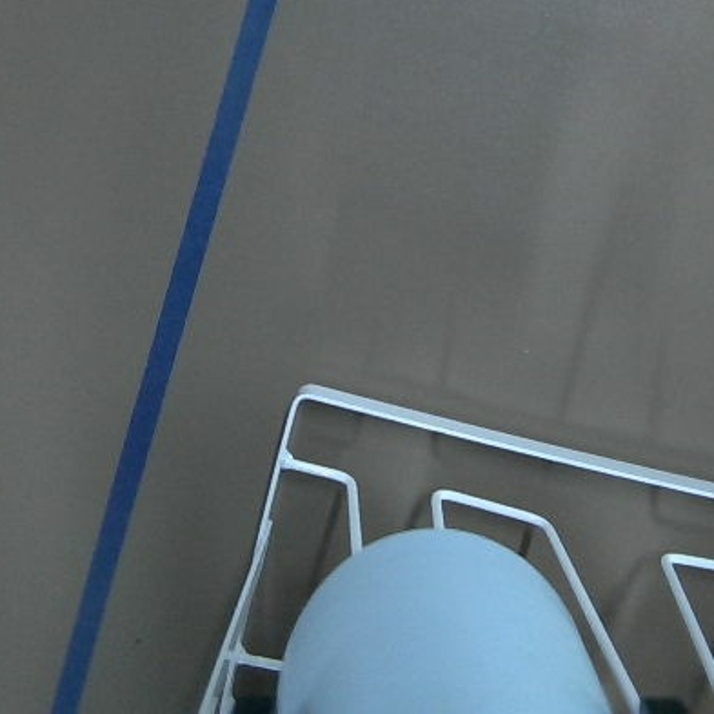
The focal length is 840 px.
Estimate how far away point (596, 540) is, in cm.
31.6
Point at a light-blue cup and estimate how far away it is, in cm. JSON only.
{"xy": [433, 622], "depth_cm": 15.2}
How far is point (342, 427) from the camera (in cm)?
31.2
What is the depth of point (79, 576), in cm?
32.1
